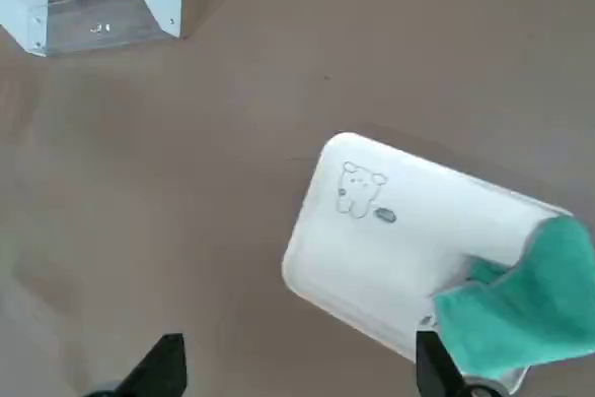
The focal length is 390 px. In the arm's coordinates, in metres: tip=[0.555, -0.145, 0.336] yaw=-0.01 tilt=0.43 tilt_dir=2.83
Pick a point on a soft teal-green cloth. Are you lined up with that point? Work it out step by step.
Soft teal-green cloth: at (539, 311)
Going straight down, the gripper lands at: (433, 245)
Gap right in the picture ≈ 0.107 m
Gap up in the picture ≈ -0.056 m
Picture right, in the arm's axes = (cos(yaw), sin(yaw)) = (cos(-0.01), sin(-0.01)) = (1.000, -0.010)
Picture up, in the arm's axes = (-sin(yaw), cos(yaw)) = (0.010, 1.000)
Move = gap right × picture right + gap up × picture up = 0.107 × (1.000, -0.010) + (-0.056) × (0.010, 1.000) = (0.106, -0.057) m
Goal = tip + move = (0.555, -0.145) + (0.106, -0.057) = (0.661, -0.202) m
Length of the move = √(0.106² + (-0.057)²) = 0.120 m
Lined up (within 0.02 m)? 0.120 ≥ 0.02, so no
